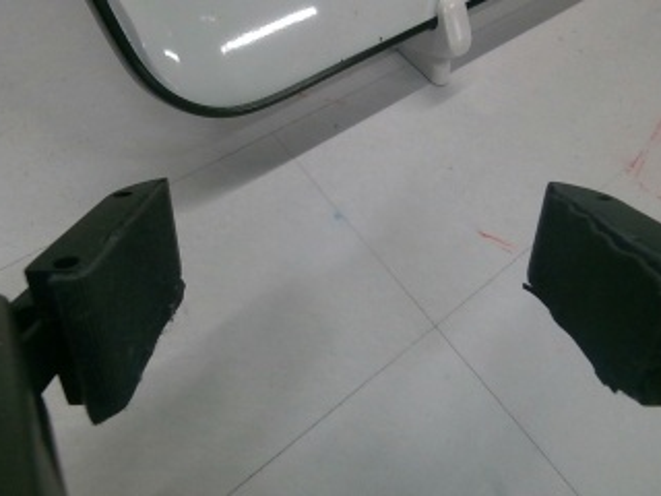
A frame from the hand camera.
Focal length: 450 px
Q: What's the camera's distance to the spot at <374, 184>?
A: 167 millimeters
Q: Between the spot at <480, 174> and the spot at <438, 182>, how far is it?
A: 18 millimeters
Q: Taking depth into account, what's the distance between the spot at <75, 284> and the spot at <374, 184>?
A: 119 millimeters
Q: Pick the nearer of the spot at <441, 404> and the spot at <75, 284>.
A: The spot at <75, 284>
